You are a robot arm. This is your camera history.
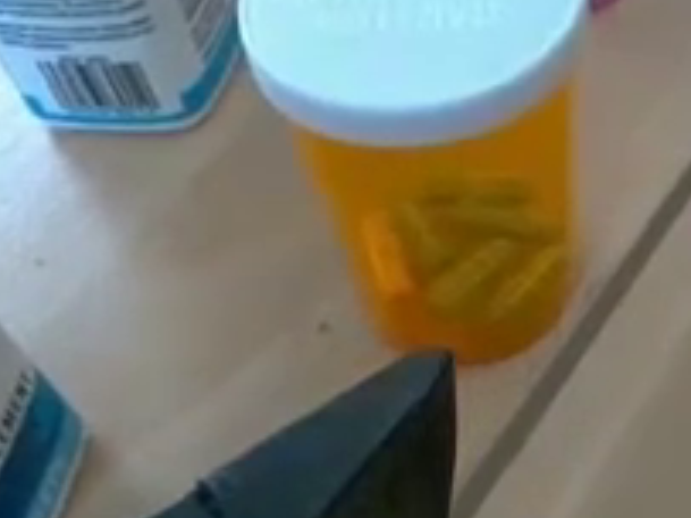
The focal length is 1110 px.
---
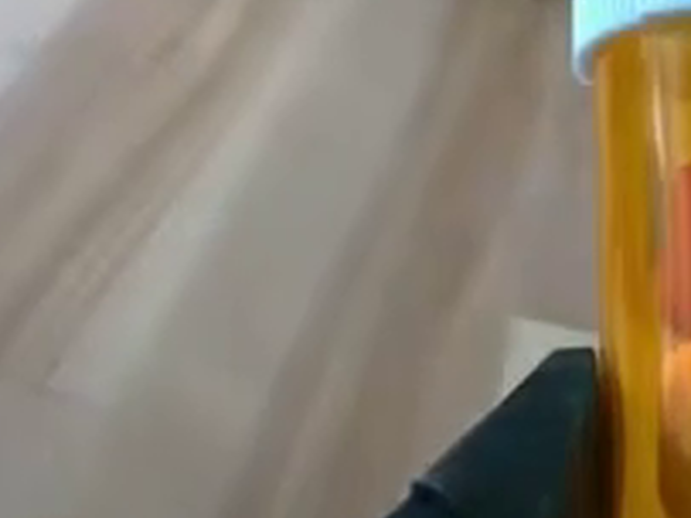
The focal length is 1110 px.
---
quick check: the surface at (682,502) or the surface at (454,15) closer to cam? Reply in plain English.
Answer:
The surface at (682,502), I think.
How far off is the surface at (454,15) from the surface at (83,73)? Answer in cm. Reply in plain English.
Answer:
Best guess: 12.3 centimetres.
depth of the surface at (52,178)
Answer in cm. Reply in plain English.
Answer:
Estimated at 33.8 centimetres.
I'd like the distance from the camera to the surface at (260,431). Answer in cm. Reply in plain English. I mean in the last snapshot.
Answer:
About 28.5 centimetres.
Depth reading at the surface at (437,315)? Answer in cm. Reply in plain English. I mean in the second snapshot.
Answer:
I'd say 30.7 centimetres.
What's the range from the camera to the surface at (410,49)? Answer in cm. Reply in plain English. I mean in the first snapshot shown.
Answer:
Roughly 13.8 centimetres from the viewpoint.
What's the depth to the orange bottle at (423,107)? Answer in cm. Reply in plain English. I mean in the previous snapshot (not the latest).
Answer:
The orange bottle at (423,107) sits about 13.3 centimetres away.
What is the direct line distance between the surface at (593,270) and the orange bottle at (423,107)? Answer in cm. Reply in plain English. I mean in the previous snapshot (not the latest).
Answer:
Straight line: 7.1 centimetres.
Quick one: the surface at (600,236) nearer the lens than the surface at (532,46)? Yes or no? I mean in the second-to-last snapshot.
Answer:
No.
